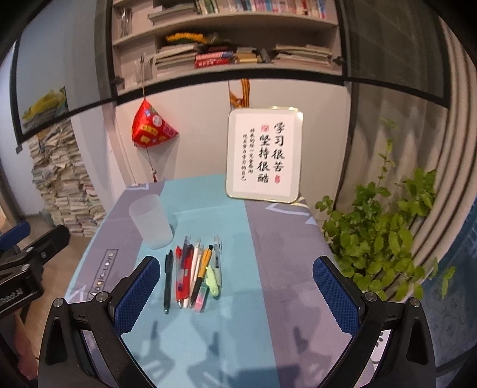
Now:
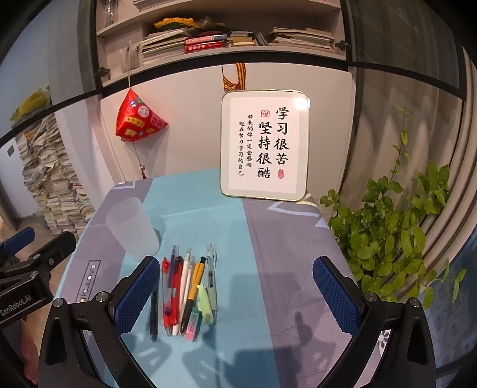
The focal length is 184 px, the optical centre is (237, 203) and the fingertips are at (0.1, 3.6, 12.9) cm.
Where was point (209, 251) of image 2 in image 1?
[216, 241]
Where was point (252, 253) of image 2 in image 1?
[252, 243]
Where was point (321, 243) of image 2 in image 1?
[310, 236]
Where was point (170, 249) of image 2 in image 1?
[182, 239]
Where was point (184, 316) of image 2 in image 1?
[194, 290]
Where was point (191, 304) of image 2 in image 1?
[200, 280]
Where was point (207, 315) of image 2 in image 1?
[213, 288]
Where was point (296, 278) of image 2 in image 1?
[288, 264]
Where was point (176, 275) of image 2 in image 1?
[187, 259]
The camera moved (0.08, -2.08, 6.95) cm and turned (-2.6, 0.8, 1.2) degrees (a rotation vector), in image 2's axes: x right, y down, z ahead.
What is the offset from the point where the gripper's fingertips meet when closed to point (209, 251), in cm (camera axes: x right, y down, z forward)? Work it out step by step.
Same point in image 1: (216, 241)
Lens distortion: too large to triangulate
Depth ~ 30.4 cm
Right of the camera ~ -4.7 cm
Down from the camera ~ 8.1 cm
Offset = (right, down, depth) - fingertips = (-4.7, 8.1, 30.4) - (0.1, 3.6, 12.9) = (-4.8, 4.5, 17.5) cm
Between the fingers? no
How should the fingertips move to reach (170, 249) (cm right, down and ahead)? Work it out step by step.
Same point in image 1: (182, 239)
Lens distortion: too large to triangulate
Depth ~ 31.5 cm
Right of the camera ~ -12.2 cm
Down from the camera ~ 8.4 cm
Offset = (right, down, depth) - fingertips = (-12.2, 8.4, 31.5) - (0.1, 3.6, 12.9) = (-12.3, 4.8, 18.6) cm
Between the fingers? no
